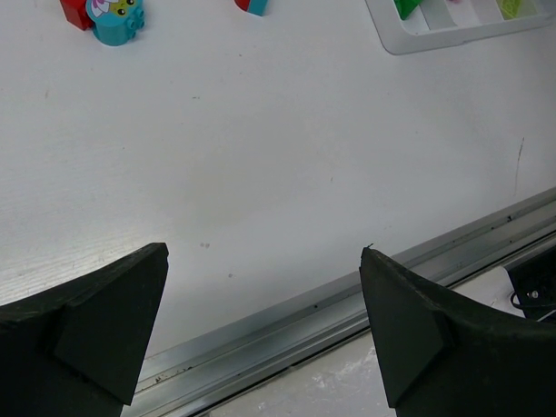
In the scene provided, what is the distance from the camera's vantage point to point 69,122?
34.5cm

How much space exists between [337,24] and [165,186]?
12.12 inches

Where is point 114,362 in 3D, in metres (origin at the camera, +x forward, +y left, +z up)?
(0.102, 0.047, -0.045)

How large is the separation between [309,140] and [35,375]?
379mm

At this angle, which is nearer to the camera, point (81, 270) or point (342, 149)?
point (81, 270)

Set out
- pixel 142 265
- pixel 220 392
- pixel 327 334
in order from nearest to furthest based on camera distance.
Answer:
pixel 142 265 → pixel 220 392 → pixel 327 334

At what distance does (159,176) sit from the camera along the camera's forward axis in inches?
14.23

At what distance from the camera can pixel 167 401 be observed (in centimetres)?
33.2

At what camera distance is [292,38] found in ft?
1.446

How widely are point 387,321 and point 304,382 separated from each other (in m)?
0.284

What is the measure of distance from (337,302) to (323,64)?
11.40 inches

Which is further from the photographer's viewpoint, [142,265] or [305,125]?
[305,125]

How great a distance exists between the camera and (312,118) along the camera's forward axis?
1.402 feet

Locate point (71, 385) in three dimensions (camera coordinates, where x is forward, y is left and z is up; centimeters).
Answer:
(8.1, 4.8, -4.1)

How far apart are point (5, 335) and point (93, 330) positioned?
0.099 ft

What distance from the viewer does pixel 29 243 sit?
31.6cm

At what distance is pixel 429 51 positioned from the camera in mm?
505

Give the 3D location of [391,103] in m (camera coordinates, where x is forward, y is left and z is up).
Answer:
(0.467, -0.148, 0.137)

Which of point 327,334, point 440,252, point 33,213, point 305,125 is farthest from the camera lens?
point 440,252

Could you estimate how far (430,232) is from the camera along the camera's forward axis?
0.448 m

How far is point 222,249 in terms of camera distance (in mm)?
367

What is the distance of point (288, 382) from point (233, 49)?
0.369 m

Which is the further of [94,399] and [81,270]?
[81,270]
